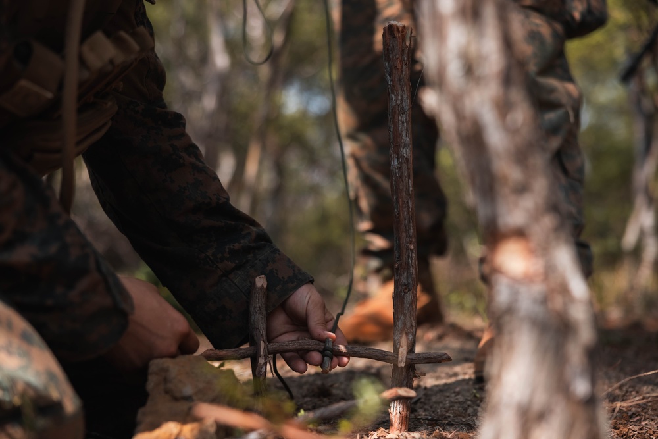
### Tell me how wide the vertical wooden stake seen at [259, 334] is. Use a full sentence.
The width of the vertical wooden stake seen at [259, 334] is 2.0 centimeters.

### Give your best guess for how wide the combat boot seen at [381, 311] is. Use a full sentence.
A grasp on the combat boot seen at [381, 311] requires a jaw opening of about 9.8 centimeters.

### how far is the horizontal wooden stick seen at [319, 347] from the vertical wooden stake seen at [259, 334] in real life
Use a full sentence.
From the vertical wooden stake seen at [259, 334] to the horizontal wooden stick seen at [319, 347] it is 7.8 centimeters.

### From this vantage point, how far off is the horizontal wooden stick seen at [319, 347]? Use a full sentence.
From where the picture was taken, the horizontal wooden stick seen at [319, 347] is about 112.5 centimeters away.

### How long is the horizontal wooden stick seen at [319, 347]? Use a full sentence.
The longest measurement of the horizontal wooden stick seen at [319, 347] is around 30.3 centimeters.

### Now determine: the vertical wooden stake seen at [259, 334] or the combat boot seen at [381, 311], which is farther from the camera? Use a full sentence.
As for the vertical wooden stake seen at [259, 334] and the combat boot seen at [381, 311], the farther away is the combat boot.

